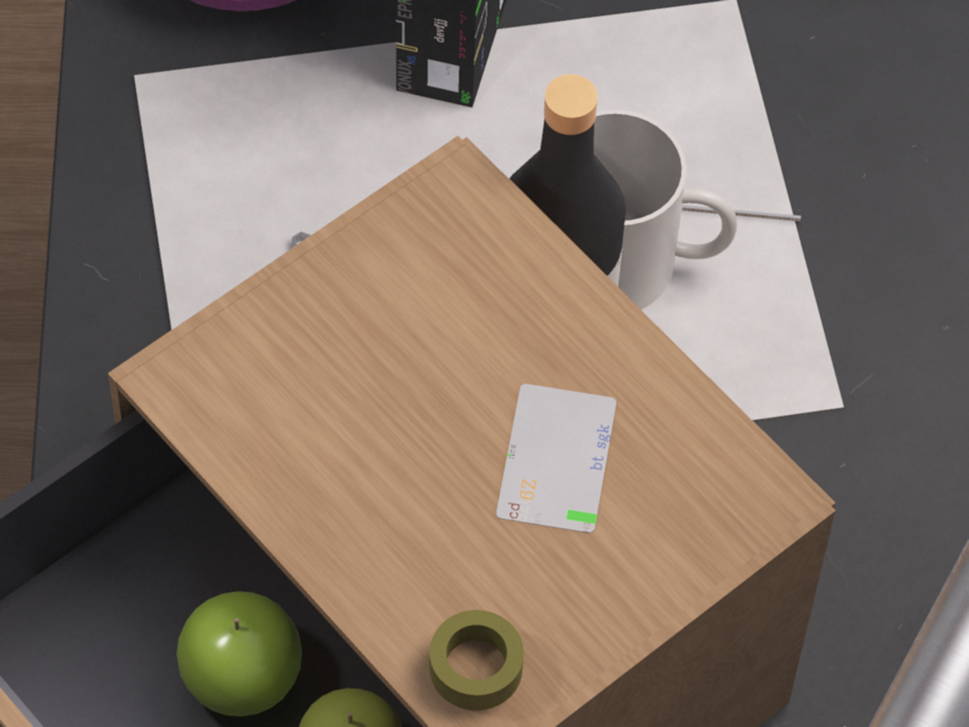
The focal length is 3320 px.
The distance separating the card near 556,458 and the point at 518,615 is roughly 0.10 m.
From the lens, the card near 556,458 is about 1.82 m away.
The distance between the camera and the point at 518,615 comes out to 1.78 m.
